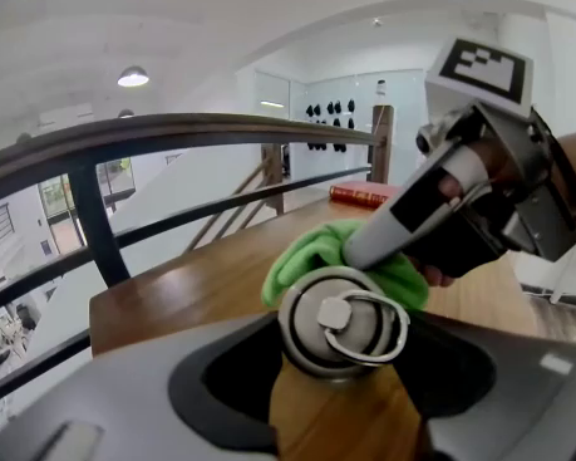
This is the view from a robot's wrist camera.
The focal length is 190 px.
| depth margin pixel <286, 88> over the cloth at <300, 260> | 311 cm |
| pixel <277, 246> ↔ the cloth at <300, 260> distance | 27 cm |
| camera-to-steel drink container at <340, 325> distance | 7 cm |
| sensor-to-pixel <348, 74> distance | 272 cm |
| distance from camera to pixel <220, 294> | 28 cm |
